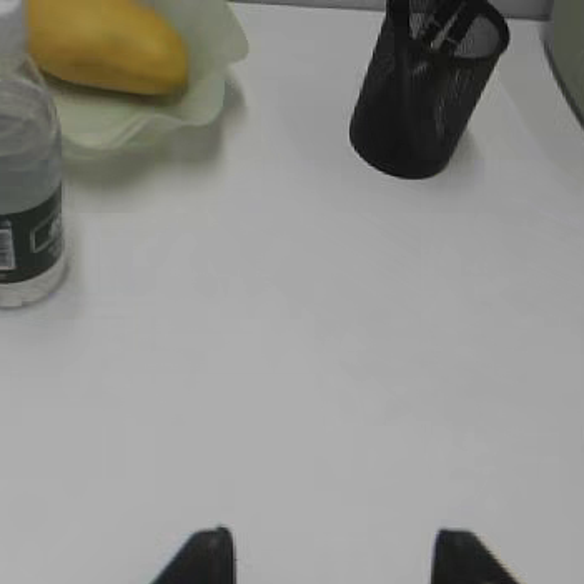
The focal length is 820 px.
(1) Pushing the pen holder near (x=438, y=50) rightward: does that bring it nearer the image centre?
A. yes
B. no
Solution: B
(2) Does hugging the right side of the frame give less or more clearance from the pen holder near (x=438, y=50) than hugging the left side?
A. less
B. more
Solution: A
